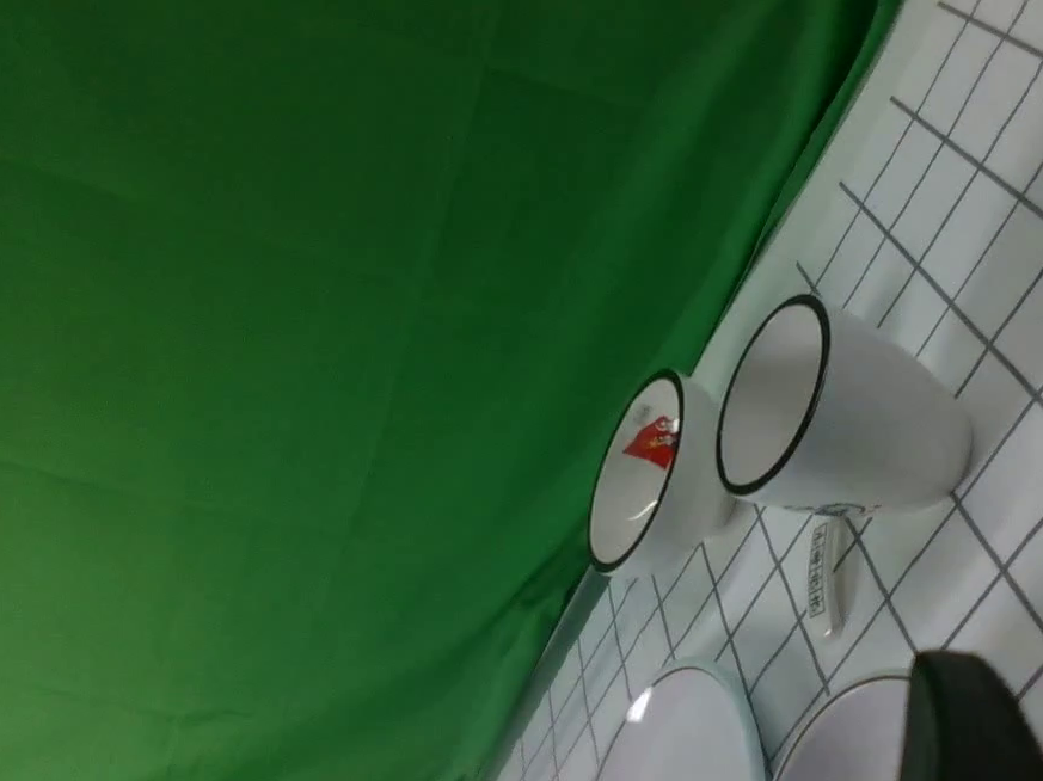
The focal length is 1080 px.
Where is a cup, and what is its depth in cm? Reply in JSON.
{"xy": [842, 425], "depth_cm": 36.9}
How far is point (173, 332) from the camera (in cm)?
62.1
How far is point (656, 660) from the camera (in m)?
0.621
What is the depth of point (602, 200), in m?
0.626
